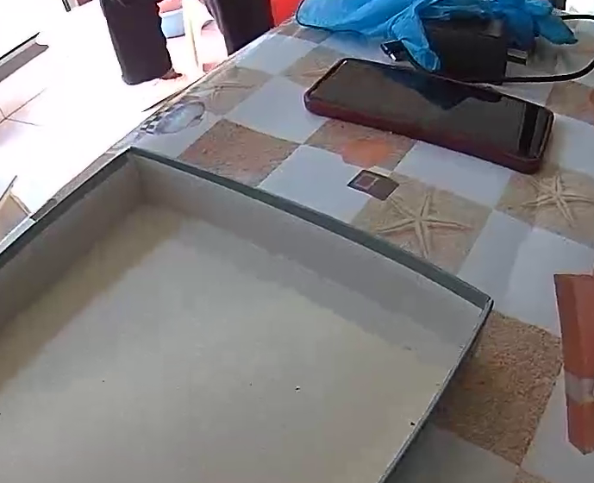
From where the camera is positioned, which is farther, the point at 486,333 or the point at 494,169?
the point at 494,169

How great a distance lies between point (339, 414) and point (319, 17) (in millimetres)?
352

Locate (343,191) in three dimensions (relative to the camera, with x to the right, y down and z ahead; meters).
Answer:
(0.026, -0.029, 0.298)

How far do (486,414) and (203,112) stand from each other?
10.65 inches

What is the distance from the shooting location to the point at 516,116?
0.329m

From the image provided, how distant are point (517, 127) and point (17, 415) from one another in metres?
0.329

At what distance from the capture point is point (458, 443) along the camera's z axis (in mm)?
188

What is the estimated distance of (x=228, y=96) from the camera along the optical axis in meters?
0.379

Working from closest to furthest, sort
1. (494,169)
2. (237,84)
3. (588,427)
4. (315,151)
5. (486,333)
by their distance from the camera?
(588,427) < (486,333) < (494,169) < (315,151) < (237,84)

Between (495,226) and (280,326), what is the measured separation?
0.419 ft

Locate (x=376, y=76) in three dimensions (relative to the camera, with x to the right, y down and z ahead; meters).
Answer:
(0.059, -0.121, 0.374)

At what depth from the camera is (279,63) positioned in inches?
16.22

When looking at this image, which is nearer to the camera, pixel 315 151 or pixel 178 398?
pixel 178 398

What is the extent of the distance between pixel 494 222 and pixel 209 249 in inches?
5.93

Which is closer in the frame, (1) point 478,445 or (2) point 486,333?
(1) point 478,445

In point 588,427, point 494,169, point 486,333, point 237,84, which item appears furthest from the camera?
point 237,84

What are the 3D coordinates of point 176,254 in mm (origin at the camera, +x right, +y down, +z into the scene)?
(-62, 6, 269)

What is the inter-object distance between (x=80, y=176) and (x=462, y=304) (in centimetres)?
24.8

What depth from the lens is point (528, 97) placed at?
14.17 inches

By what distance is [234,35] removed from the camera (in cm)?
119.3

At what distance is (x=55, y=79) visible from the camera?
179.1cm

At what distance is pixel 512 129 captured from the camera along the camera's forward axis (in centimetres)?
31.9

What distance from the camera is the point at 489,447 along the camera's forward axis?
185 mm
